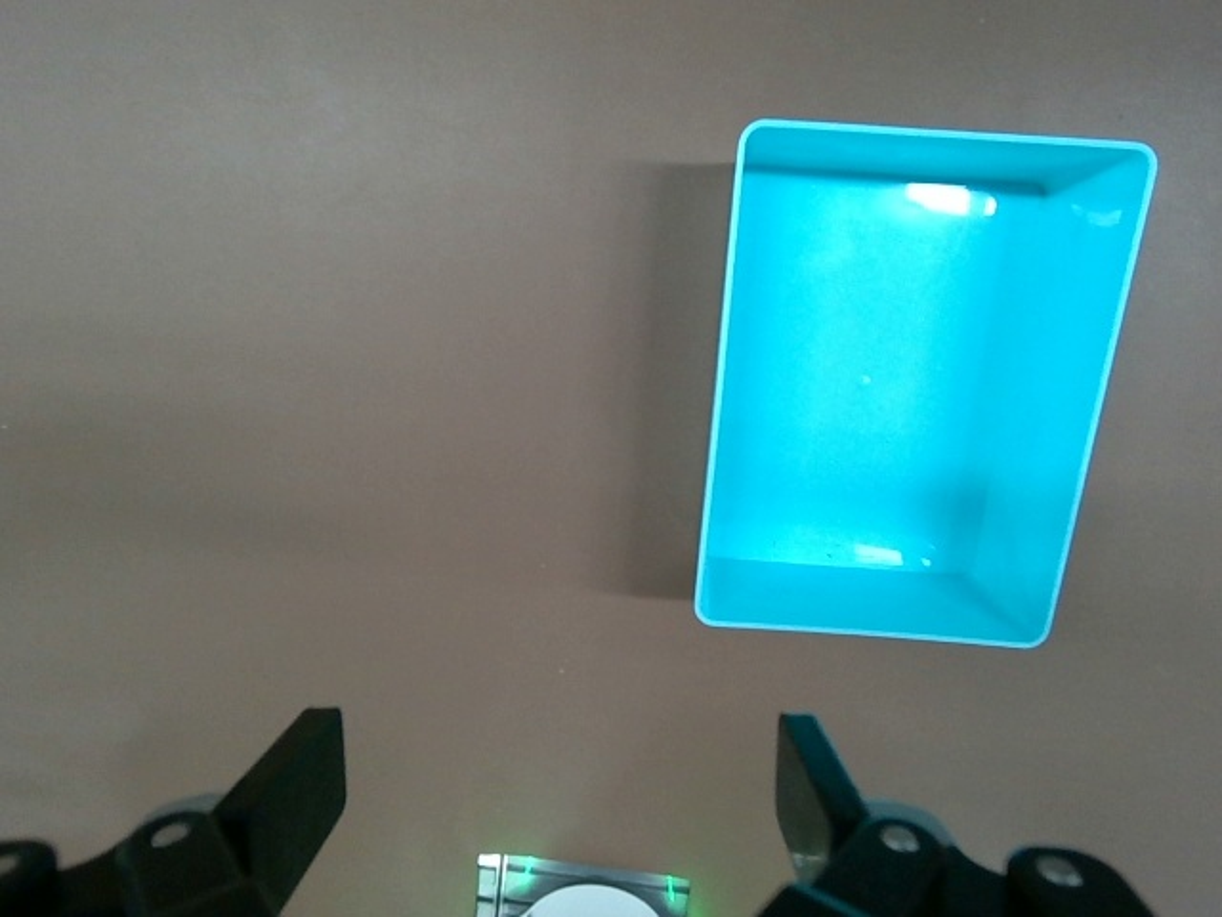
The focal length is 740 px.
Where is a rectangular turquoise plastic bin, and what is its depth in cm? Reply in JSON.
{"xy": [927, 281], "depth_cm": 53.6}
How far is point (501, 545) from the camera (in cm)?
60.2
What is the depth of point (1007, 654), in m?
0.61
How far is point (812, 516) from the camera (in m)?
0.58
